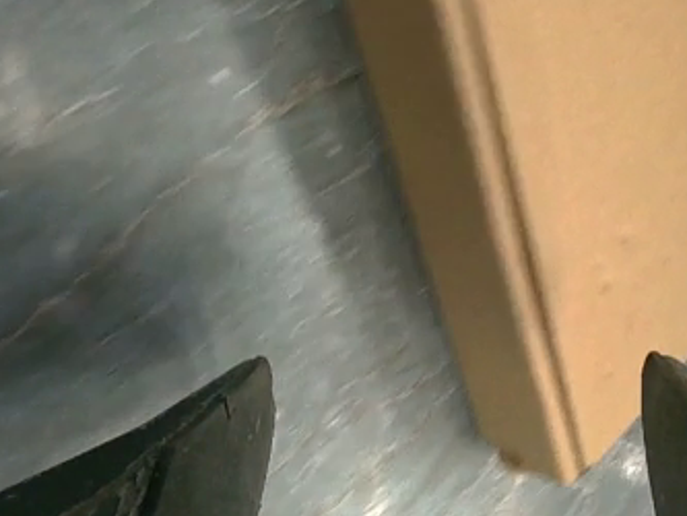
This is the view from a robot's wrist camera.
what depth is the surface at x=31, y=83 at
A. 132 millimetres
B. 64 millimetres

A

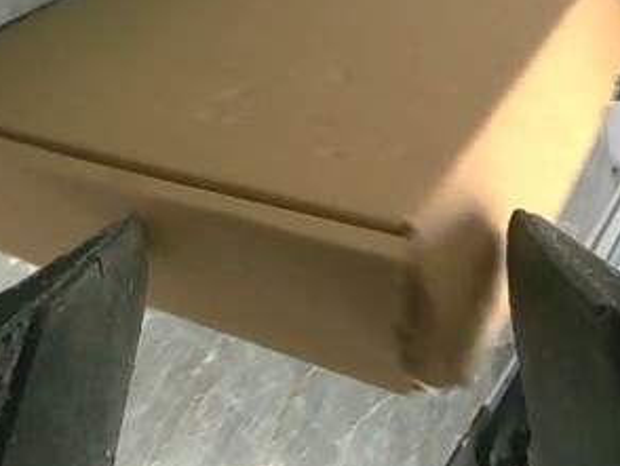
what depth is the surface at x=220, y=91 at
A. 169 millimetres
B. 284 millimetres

A

